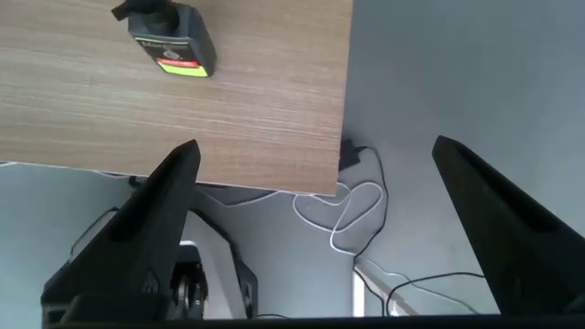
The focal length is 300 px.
Locate the dark bottle with one point.
[169, 46]

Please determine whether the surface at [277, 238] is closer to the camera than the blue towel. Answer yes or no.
Not in frame.

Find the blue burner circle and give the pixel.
Not in view.

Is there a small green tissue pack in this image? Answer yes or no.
No.

